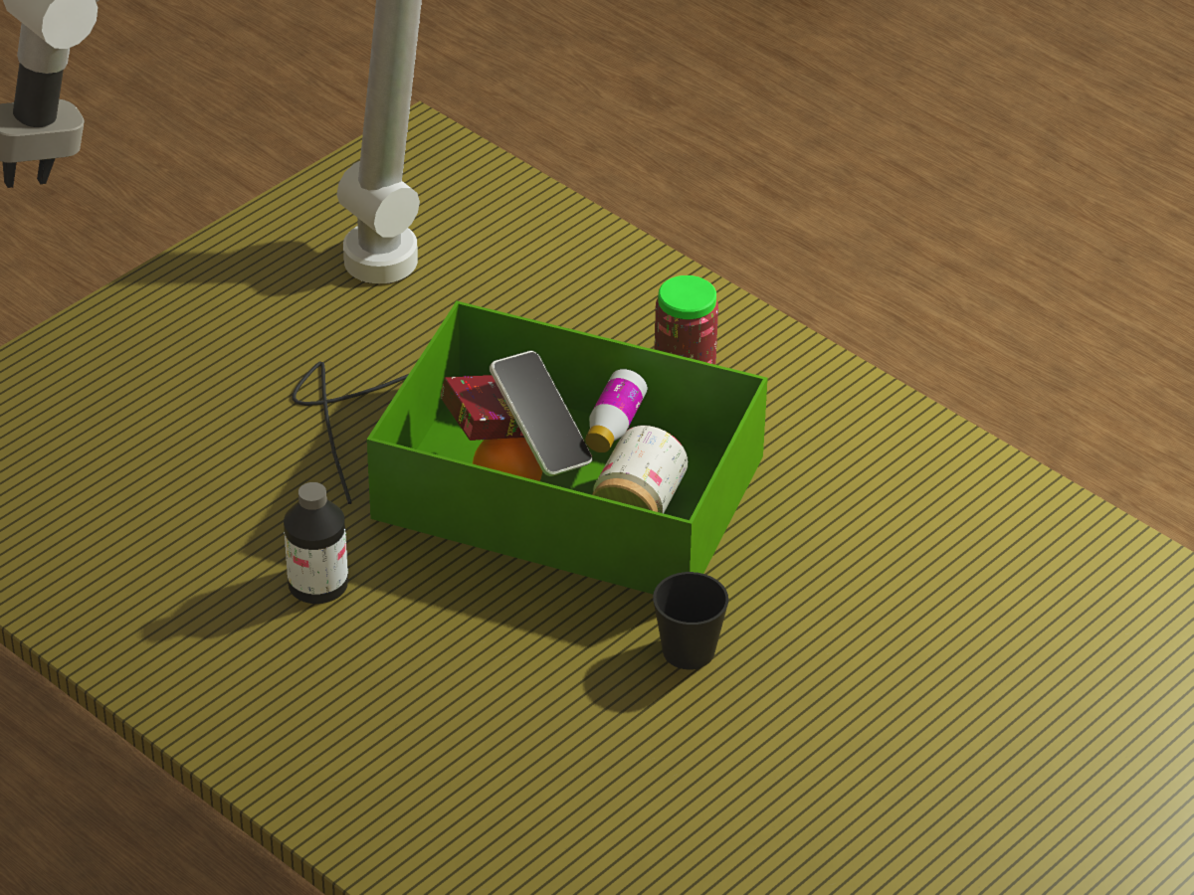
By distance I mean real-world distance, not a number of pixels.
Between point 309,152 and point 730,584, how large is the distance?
225.3 centimetres

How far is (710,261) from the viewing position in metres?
5.471

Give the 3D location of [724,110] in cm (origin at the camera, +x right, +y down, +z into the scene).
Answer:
(22.5, -59.4, 579.0)

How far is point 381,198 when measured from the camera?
12.917 feet

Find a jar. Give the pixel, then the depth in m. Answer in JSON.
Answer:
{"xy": [687, 318], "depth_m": 3.822}

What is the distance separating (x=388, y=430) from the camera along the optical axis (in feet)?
12.057

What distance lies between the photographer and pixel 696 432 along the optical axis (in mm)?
3797

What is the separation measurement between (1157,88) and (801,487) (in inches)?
92.26

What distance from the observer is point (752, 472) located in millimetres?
3757

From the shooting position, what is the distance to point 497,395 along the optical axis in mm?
3702

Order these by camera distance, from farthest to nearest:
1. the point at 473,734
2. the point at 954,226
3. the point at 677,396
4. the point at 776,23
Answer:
the point at 776,23 → the point at 954,226 → the point at 677,396 → the point at 473,734

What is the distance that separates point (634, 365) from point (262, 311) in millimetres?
501

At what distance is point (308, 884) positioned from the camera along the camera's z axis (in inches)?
175.04

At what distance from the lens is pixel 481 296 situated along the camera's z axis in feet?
13.135

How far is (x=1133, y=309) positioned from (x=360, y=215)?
1.839 metres

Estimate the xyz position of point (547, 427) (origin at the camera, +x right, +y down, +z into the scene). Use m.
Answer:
(-0.055, -0.023, 3.673)

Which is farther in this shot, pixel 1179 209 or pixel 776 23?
pixel 776 23

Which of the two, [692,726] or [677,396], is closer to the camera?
[692,726]
